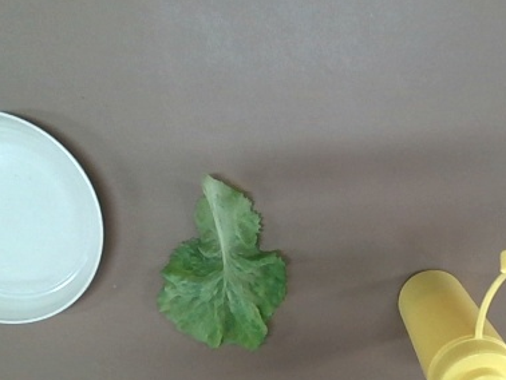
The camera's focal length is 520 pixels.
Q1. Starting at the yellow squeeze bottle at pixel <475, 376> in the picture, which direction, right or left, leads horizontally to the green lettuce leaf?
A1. Left

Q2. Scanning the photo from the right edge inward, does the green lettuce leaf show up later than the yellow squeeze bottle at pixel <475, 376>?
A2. Yes

